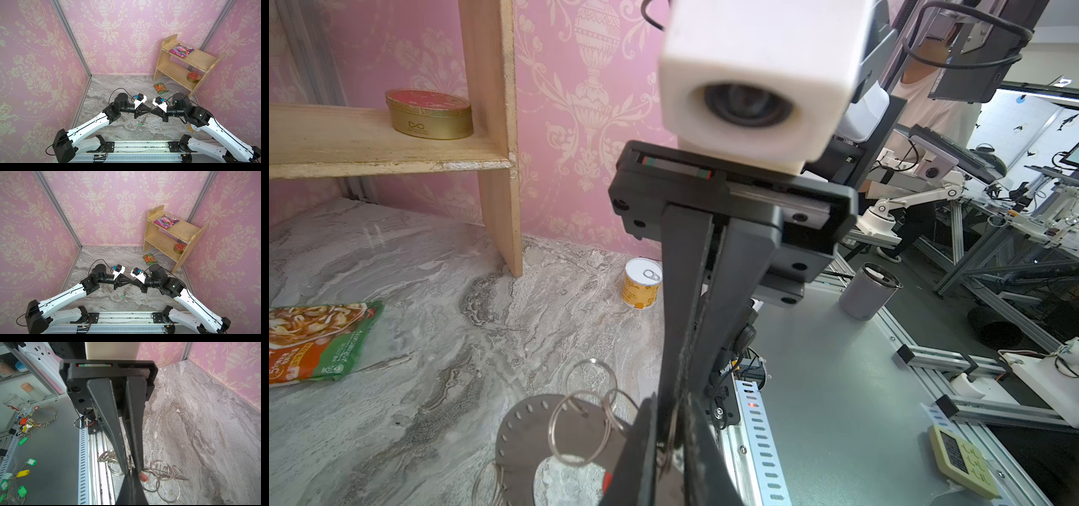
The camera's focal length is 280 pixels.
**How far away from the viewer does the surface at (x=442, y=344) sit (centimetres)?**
Approx. 40.2 cm

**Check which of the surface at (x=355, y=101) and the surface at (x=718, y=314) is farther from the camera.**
The surface at (x=355, y=101)

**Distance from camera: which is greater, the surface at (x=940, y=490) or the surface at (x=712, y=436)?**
The surface at (x=940, y=490)

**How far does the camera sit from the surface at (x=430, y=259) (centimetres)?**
Approx. 51.5 cm

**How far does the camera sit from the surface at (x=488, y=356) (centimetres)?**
Approx. 40.5 cm

